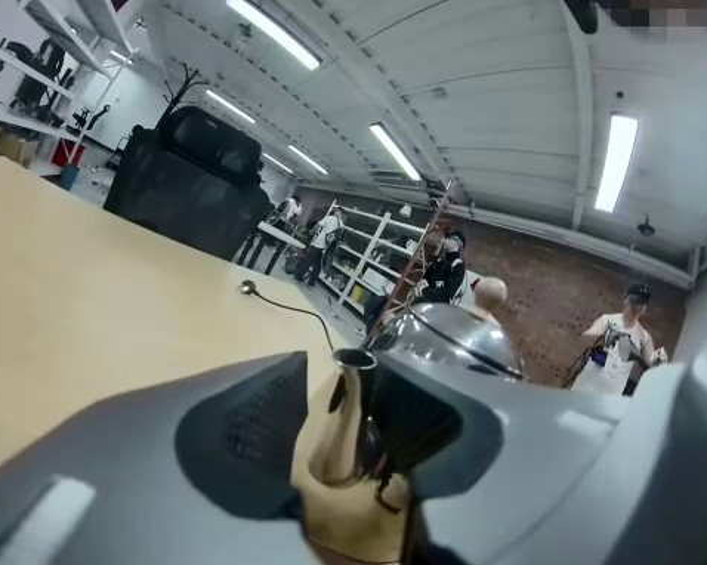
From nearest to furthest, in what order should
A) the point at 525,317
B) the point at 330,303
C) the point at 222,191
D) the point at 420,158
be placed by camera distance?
the point at 222,191 → the point at 525,317 → the point at 420,158 → the point at 330,303

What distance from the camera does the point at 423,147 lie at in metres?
2.46

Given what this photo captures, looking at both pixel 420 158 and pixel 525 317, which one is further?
pixel 420 158

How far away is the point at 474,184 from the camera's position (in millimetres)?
2938

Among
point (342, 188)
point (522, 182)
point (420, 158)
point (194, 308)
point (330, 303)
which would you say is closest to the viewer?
point (194, 308)

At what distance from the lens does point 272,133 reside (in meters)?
4.14

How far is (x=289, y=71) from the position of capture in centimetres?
215.5

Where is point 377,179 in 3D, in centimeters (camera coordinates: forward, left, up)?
(401.5, -49.0, 198.9)

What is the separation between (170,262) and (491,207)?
414.3 cm

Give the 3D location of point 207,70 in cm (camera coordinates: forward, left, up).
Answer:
(251.7, 271.2, 384.6)

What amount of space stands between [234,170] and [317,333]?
53.4 cm

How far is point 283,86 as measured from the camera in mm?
2544

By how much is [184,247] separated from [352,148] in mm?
4060

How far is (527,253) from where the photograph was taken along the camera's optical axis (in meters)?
2.75

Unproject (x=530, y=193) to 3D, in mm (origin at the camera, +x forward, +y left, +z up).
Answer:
(2352, -2346, 1097)

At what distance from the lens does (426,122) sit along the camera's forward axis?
2.16 metres

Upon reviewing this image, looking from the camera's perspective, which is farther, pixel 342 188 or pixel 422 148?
pixel 342 188

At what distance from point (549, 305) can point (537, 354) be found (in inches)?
25.34

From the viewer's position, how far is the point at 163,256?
15.08 inches

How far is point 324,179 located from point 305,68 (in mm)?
2746

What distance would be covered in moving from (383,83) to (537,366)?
12.372 ft

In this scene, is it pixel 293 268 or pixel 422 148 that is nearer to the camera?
pixel 422 148

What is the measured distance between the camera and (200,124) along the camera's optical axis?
0.47m
